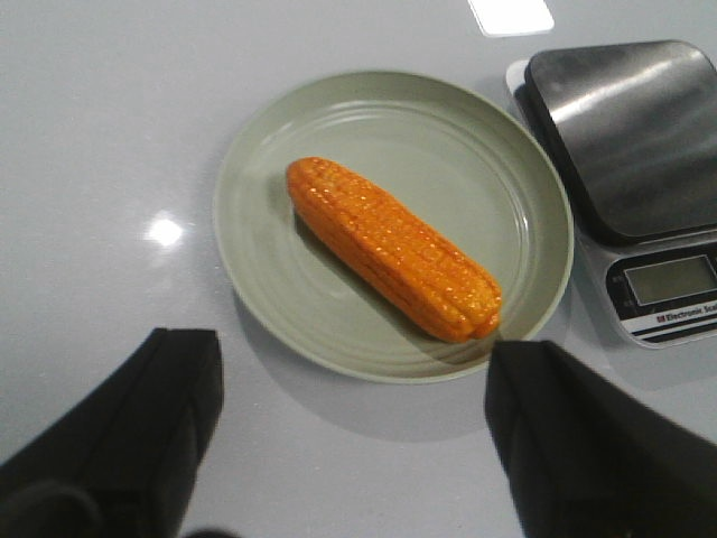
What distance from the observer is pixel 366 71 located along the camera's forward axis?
345 millimetres

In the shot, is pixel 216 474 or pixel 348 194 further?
pixel 348 194

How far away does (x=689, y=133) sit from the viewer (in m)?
0.340

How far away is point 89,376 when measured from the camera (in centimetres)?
26.9

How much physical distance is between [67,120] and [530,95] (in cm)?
28.7

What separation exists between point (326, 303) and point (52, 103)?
21.3 centimetres

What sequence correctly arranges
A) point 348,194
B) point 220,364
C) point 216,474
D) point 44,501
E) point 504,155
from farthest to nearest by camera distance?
point 504,155 > point 348,194 > point 216,474 > point 220,364 > point 44,501

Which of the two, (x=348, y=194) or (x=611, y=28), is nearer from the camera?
(x=348, y=194)

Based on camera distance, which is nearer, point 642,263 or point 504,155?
point 642,263

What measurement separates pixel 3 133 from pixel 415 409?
0.284m

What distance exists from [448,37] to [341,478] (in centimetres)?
31.1

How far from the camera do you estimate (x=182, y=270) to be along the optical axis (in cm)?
30.0

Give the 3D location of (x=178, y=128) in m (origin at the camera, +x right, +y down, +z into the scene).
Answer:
(-0.112, -0.072, 0.343)

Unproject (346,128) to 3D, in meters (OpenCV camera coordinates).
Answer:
(-0.008, -0.073, 0.346)

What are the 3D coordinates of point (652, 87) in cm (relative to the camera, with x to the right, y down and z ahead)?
(18.8, -10.0, 35.5)

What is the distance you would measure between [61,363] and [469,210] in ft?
0.769

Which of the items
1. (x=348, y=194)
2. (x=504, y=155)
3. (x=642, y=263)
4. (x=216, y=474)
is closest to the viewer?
(x=216, y=474)

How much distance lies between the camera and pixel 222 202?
293 millimetres

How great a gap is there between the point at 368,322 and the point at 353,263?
32mm

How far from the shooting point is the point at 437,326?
265 mm

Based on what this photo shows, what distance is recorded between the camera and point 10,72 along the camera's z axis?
0.348 meters

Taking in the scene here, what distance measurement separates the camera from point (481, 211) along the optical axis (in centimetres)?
33.1

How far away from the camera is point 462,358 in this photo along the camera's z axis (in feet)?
0.911
